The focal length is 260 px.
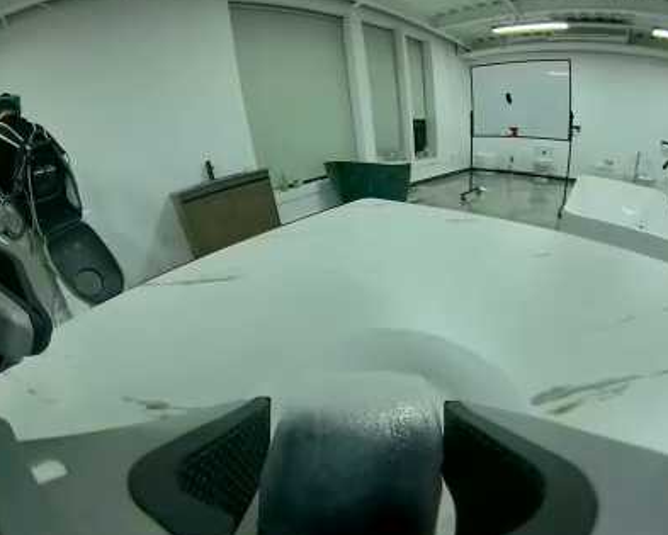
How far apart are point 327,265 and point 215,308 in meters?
0.13

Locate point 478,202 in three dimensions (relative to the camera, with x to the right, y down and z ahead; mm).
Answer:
(1817, -842, 2911)

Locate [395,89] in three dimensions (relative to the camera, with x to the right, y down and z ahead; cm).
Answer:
(91.7, -286.2, 356.9)

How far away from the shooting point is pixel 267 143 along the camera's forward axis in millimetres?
2729

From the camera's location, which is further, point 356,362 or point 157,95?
point 157,95

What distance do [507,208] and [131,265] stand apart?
404.3 cm

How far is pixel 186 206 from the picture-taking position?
187.5 centimetres

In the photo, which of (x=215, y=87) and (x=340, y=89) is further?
(x=340, y=89)

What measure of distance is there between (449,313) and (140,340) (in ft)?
0.97

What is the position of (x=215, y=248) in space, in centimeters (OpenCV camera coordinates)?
(-103.1, -16.6, 214.6)

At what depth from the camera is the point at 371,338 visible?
0.18m

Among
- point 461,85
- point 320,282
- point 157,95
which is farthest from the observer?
point 461,85

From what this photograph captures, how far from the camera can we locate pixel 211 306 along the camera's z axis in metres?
0.26

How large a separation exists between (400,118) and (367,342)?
14.786 ft

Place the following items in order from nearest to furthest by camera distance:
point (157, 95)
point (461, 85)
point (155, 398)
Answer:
point (155, 398) → point (157, 95) → point (461, 85)

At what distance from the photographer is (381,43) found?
123.42 inches

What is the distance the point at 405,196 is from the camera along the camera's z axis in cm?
319.6

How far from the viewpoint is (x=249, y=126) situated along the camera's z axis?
100.11 inches

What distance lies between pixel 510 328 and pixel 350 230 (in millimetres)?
267

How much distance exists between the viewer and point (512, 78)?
2150 mm

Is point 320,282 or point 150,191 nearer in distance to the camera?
point 320,282

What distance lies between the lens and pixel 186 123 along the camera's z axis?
2.03 metres

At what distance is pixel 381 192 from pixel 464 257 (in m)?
2.81
